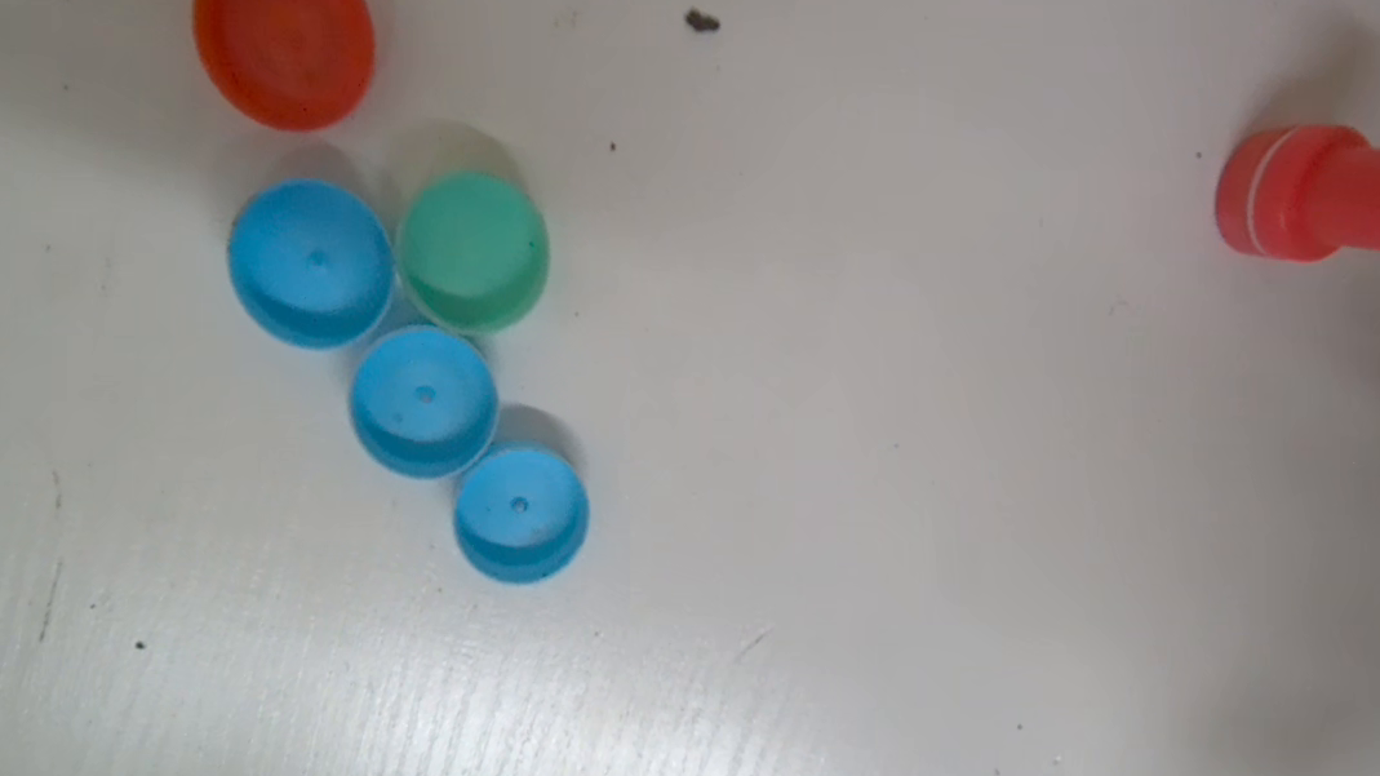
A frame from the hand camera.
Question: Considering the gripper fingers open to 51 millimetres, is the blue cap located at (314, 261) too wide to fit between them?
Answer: No

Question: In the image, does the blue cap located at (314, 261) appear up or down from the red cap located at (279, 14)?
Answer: Down

